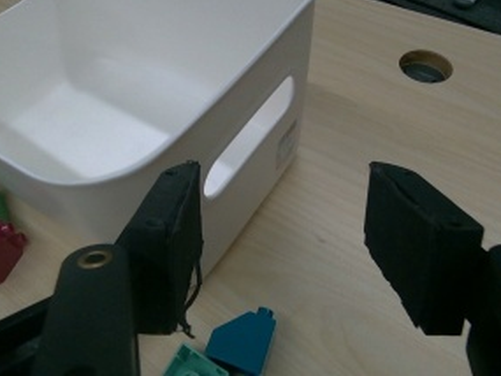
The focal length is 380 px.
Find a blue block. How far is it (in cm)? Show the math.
Location: (239, 343)
Endpoints: (217, 328), (270, 346)
Apparent size = √((270 - 217)² + (346 - 328)²) = 56 px
Real size ≈ 3.0 cm
Depth = focal length × real size / apparent size = 380 × 3.0 / 56 = 20.4 cm
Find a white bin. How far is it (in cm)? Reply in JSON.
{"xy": [134, 74], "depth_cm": 37.7}
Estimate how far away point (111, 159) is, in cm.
31.8
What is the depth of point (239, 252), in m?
0.27
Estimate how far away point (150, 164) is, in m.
0.13
